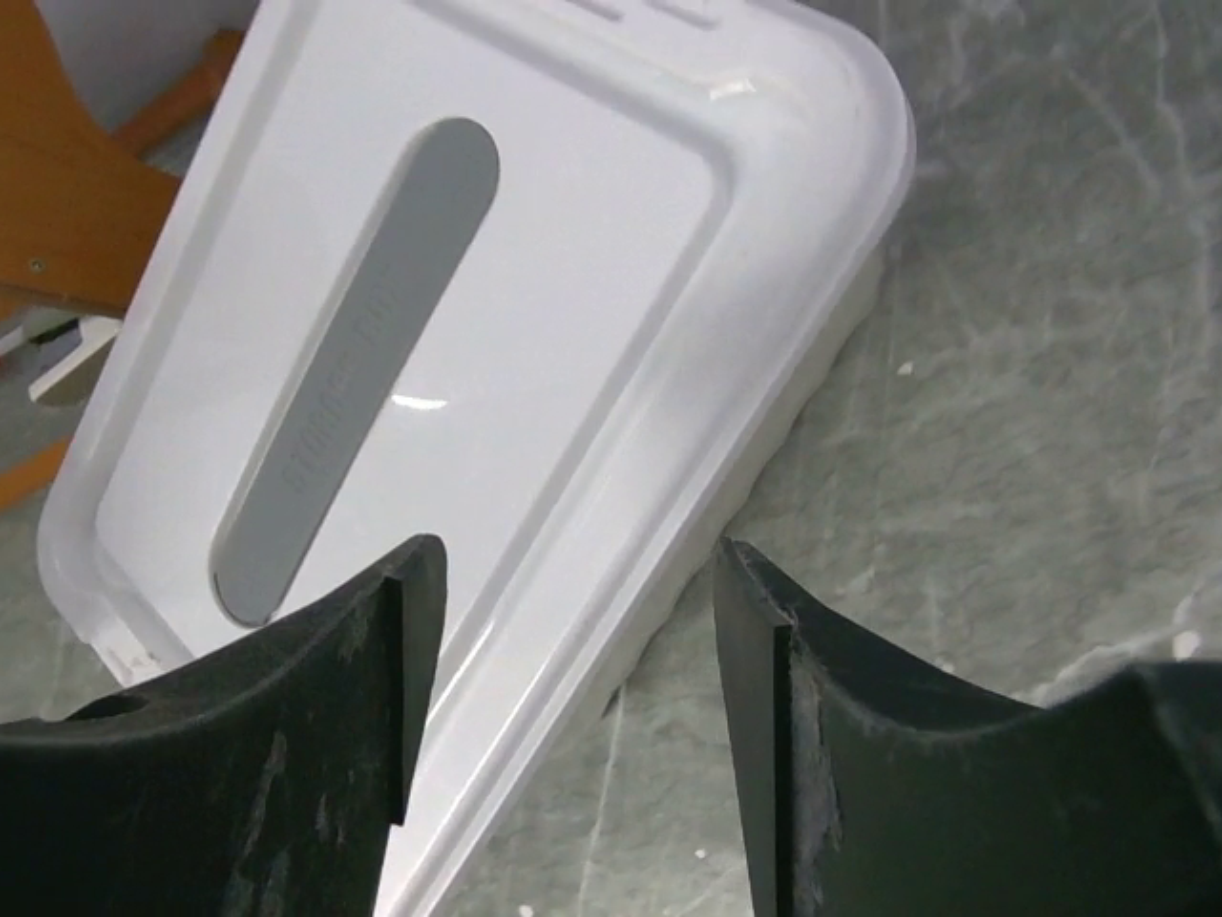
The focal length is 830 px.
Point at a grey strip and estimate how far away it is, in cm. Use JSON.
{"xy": [442, 201], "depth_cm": 23.1}
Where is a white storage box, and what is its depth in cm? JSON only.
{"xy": [491, 314], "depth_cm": 22.2}
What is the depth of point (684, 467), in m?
0.199
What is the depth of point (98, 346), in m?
0.479
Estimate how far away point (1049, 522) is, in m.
0.298
